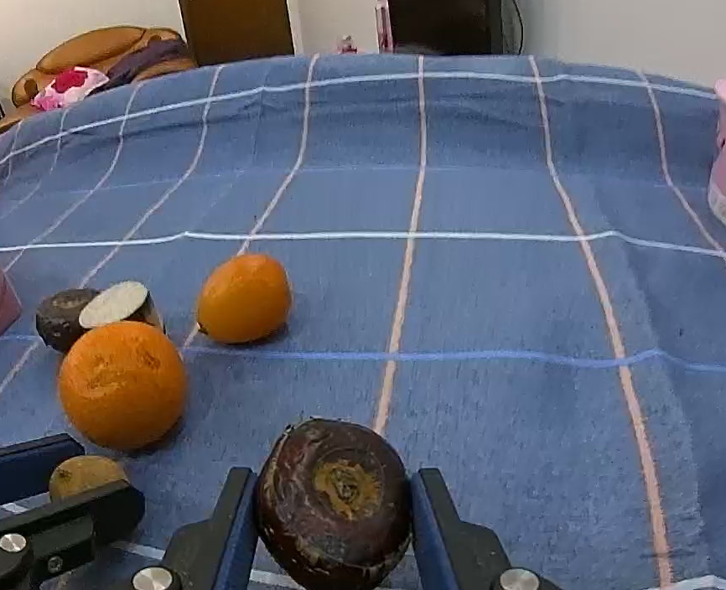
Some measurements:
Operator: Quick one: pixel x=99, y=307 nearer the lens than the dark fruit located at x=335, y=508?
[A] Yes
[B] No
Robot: [B]
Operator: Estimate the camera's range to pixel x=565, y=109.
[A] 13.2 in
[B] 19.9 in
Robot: [A]
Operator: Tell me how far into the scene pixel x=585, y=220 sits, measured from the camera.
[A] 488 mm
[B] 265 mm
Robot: [B]
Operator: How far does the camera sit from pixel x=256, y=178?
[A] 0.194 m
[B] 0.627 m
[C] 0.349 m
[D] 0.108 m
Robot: [C]
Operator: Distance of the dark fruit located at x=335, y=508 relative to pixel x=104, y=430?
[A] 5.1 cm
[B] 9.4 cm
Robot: [B]
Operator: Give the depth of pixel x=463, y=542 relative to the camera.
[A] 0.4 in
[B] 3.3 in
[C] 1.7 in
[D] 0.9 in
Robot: [B]
